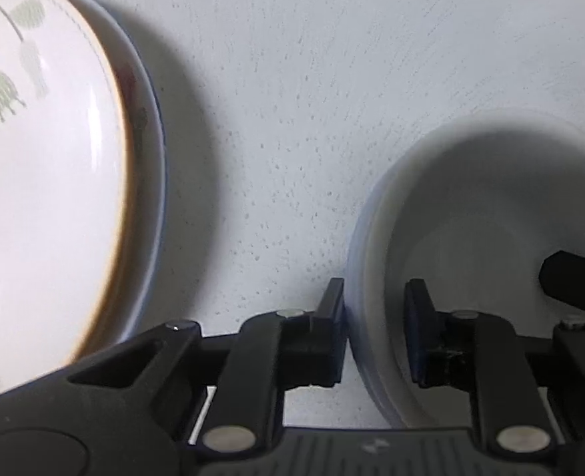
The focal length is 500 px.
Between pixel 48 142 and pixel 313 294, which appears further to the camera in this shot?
pixel 313 294

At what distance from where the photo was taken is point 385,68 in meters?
0.23

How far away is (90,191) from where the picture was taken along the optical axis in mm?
168

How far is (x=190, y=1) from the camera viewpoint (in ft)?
0.74

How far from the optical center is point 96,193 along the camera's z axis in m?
0.17

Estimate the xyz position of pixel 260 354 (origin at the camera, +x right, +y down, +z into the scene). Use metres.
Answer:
(-0.006, 0.022, 0.092)

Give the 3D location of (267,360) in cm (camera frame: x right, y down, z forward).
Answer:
(-0.5, 2.2, 8.9)

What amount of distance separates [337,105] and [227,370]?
6.59 inches

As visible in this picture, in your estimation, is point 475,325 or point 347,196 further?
point 347,196

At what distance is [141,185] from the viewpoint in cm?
16.8

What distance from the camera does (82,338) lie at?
0.490 feet

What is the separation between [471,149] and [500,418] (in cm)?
10.9

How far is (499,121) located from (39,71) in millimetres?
174

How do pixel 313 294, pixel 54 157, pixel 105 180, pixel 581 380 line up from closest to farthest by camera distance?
pixel 581 380
pixel 105 180
pixel 54 157
pixel 313 294

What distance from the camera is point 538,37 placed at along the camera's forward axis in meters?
0.25

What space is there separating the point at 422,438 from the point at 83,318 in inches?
5.15

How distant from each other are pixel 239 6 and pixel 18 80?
0.11 metres

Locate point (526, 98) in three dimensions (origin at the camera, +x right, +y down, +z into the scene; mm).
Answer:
(127, -75, 245)

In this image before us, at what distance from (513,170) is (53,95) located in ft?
0.59

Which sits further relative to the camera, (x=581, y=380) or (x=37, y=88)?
(x=37, y=88)

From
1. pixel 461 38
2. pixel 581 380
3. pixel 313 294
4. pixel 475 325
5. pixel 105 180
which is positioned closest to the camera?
pixel 581 380

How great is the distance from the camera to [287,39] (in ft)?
0.75

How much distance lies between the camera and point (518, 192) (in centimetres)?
18.0
